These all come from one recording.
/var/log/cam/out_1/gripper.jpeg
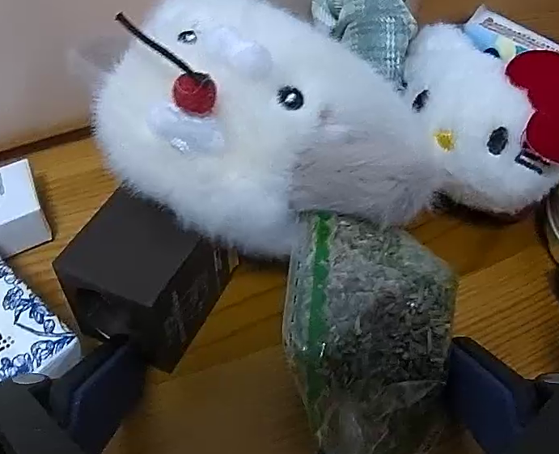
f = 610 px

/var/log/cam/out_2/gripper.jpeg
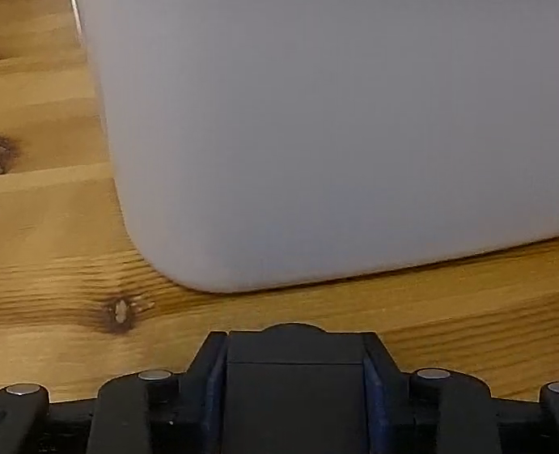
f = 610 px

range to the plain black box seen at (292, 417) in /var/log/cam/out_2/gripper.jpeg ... 11.5 centimetres
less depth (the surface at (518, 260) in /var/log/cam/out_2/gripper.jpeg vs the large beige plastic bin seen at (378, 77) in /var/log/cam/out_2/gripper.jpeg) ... the large beige plastic bin seen at (378, 77) in /var/log/cam/out_2/gripper.jpeg
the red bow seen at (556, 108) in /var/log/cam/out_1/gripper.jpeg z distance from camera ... 16.6 centimetres
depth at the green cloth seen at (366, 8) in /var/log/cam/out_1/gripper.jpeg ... 18.4 centimetres
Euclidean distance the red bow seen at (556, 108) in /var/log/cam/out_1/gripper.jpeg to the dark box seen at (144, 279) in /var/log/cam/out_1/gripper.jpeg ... 12.7 centimetres
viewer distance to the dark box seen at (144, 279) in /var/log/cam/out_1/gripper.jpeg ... 14.6 centimetres
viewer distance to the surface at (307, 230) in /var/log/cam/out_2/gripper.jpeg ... 16.5 centimetres
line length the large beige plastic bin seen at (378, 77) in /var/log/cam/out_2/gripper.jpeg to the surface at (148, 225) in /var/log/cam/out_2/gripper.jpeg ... 7.7 centimetres
